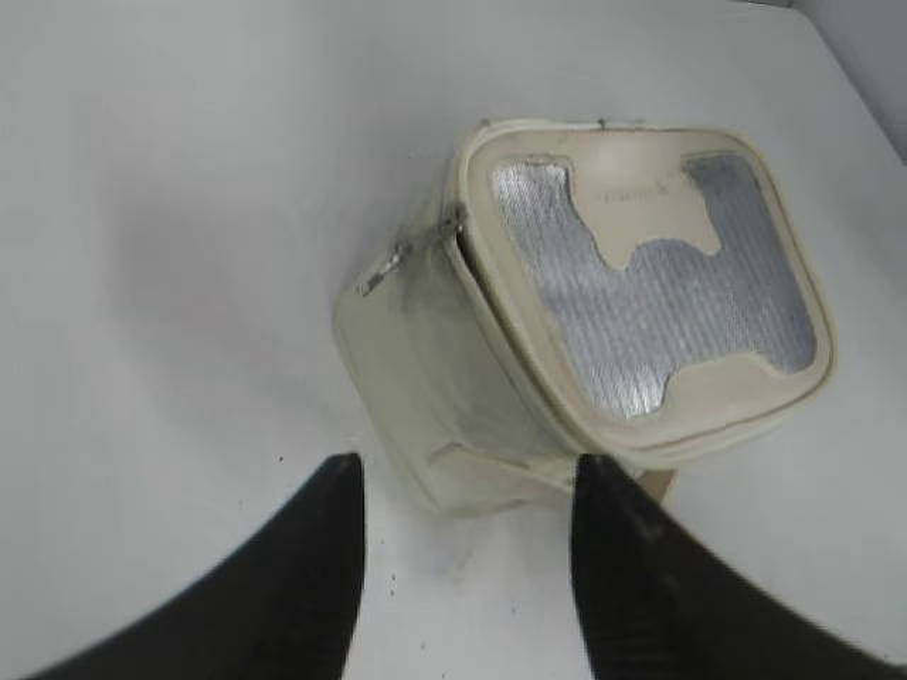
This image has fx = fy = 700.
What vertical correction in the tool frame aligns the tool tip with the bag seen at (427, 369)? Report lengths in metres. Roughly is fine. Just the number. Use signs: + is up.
-0.05

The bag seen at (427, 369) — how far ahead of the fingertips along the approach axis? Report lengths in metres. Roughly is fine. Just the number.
0.16

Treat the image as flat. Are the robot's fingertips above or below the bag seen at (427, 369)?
below

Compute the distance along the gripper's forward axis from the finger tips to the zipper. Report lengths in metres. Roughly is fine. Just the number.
0.17

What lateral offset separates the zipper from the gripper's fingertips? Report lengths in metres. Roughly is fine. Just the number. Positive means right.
-0.02

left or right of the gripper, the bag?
left

